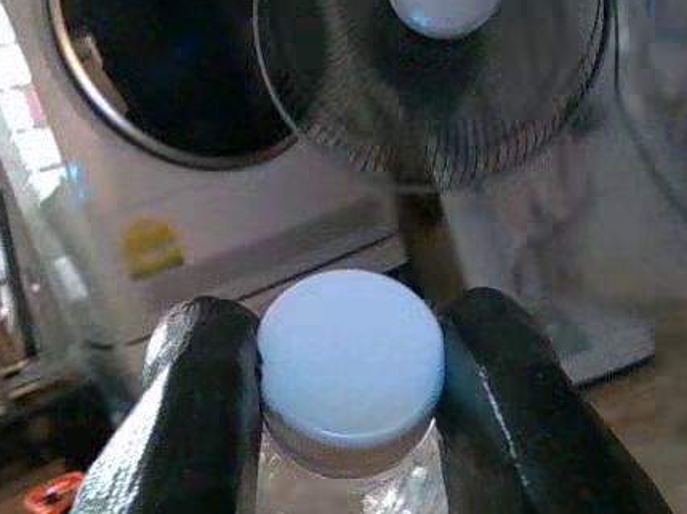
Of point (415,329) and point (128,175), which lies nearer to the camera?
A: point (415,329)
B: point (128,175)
A
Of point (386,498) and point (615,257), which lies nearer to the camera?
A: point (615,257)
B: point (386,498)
B
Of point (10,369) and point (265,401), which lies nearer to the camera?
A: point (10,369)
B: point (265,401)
B
